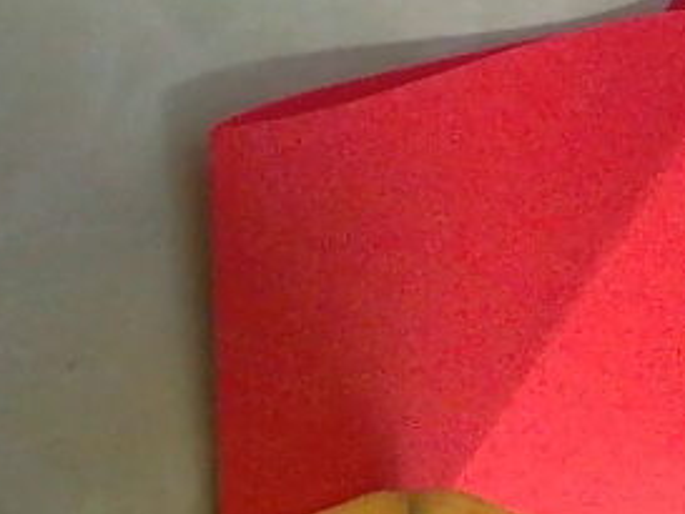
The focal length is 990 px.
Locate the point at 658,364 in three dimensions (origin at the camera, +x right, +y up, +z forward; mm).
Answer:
(36, -12, 111)

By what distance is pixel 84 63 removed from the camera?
62 mm

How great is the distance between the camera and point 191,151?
69 millimetres

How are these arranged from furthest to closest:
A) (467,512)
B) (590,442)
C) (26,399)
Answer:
(590,442), (467,512), (26,399)

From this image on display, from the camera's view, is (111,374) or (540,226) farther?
(540,226)

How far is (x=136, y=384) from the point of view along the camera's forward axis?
0.236 feet

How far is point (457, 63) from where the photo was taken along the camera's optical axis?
0.276ft

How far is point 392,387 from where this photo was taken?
0.09 m

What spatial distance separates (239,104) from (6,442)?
2.7 cm

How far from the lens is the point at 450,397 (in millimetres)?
93

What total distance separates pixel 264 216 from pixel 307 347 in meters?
0.01

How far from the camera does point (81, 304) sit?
67mm

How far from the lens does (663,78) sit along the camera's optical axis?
0.336 ft

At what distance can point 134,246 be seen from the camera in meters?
0.07

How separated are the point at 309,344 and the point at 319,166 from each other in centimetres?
1.5

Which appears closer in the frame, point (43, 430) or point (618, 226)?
point (43, 430)

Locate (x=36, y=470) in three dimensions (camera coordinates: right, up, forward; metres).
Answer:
(-0.020, -0.014, 0.068)

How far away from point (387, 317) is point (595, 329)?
0.101 feet

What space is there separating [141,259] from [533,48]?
42 mm

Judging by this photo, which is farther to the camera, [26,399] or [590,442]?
[590,442]

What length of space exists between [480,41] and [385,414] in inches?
1.35

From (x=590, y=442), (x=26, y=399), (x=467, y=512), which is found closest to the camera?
(x=26, y=399)

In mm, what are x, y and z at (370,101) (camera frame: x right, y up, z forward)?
(2, 12, 77)
